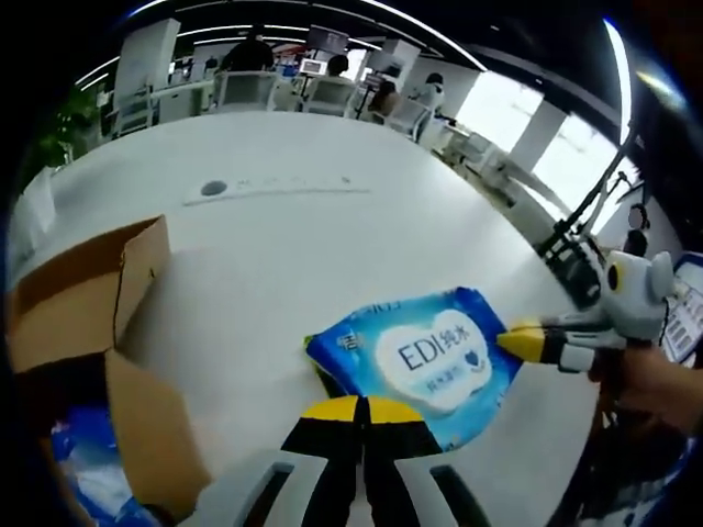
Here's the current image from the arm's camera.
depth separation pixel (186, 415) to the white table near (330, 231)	16 cm
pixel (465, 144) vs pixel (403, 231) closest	pixel (403, 231)
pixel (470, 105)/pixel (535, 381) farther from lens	pixel (470, 105)
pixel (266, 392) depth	14 cm
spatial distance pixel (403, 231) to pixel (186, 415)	33 cm
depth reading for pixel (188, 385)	12 cm
